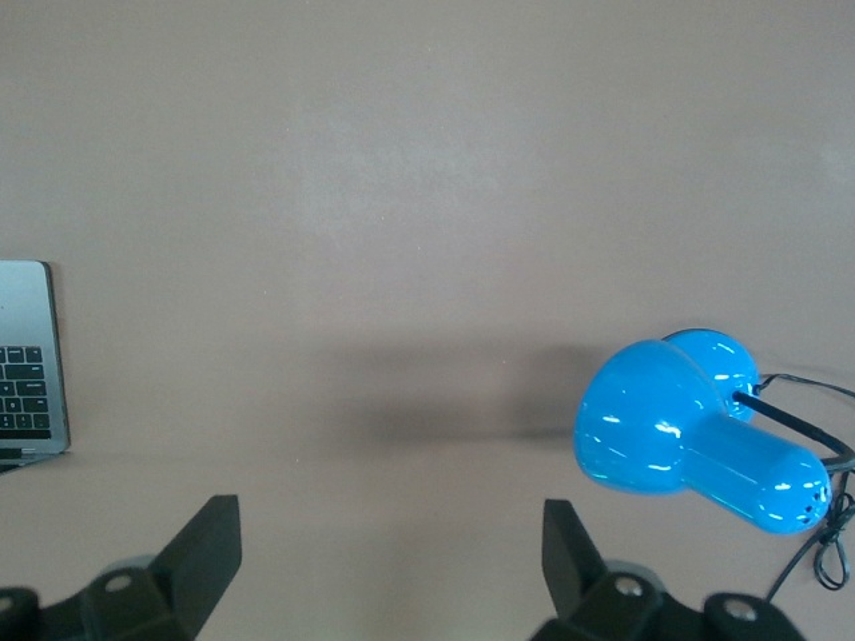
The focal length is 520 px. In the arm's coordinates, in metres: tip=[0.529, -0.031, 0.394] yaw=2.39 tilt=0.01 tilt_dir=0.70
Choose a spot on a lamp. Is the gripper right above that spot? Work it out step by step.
Lamp: pixel (663, 428)
Going straight down, the gripper lands at: (417, 332)
Error right in the image ≈ 0.162 m
Error up in the image ≈ -0.032 m
Image right, in the arm's axes = (cos(yaw), sin(yaw)) = (cos(2.39), sin(2.39)) = (-0.731, 0.683)
Image up, in the arm's axes = (-sin(yaw), cos(yaw)) = (-0.683, -0.731)
Move = error right × image right + error up × image up = 0.162 × (-0.731, 0.683) + (-0.032) × (-0.683, -0.731) = (-0.097, 0.134) m
Goal = tip + move = (0.529, -0.031) + (-0.097, 0.134) = (0.432, 0.103) m
Distance to move = √((-0.097)² + 0.134²) = 0.165 m
Lined up (within 0.02 m)? 0.165 ≥ 0.02, so no
